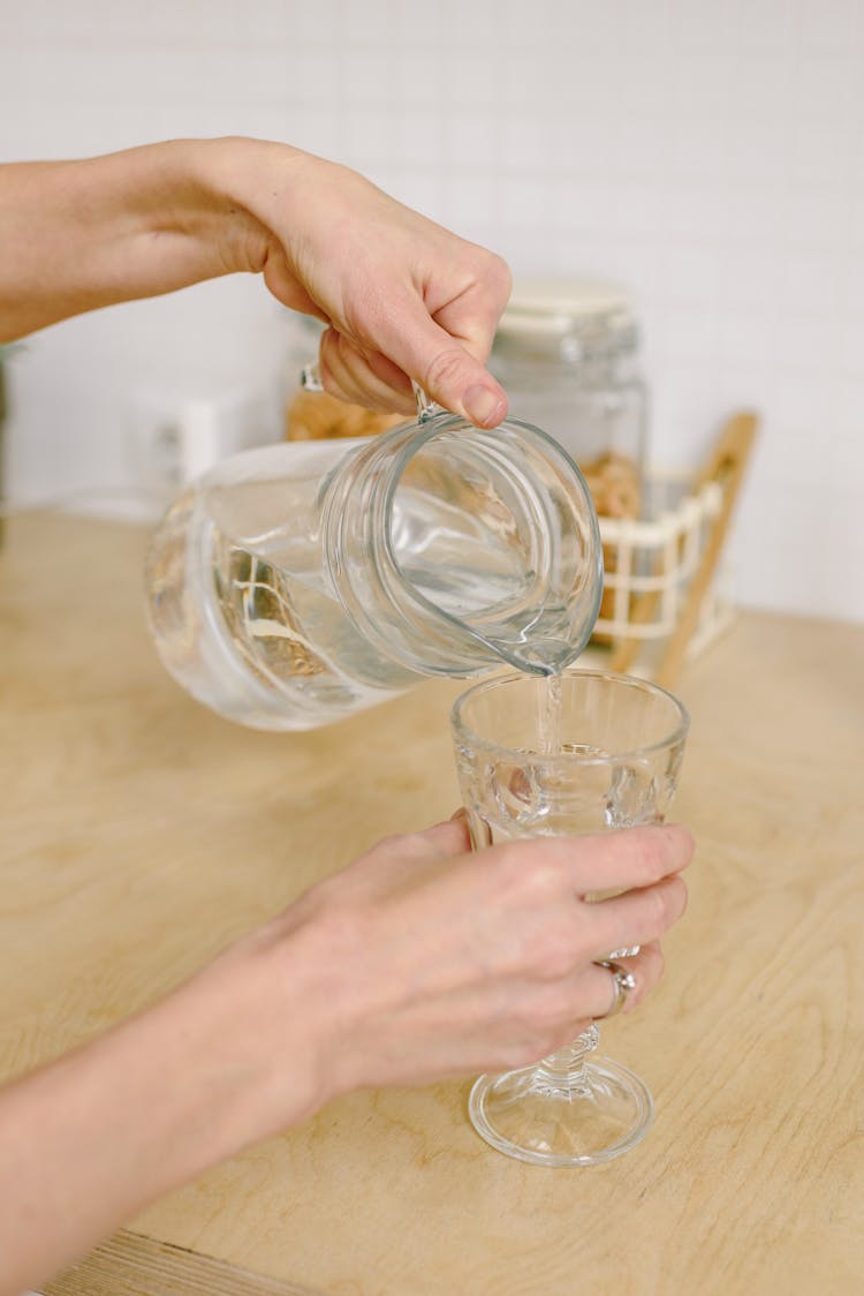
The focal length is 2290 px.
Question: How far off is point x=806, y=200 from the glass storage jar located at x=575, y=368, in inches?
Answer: Roughly 5.8 in in a straight line.

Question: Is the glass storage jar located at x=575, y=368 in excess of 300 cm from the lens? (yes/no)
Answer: No.

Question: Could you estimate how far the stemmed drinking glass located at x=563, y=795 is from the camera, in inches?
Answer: I'd estimate 32.5 in.

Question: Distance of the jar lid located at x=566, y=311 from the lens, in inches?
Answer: Somewhere near 46.6 in.

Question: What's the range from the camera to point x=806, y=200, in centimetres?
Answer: The camera is 119.5 cm from point x=806, y=200.

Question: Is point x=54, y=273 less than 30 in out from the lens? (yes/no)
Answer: No.

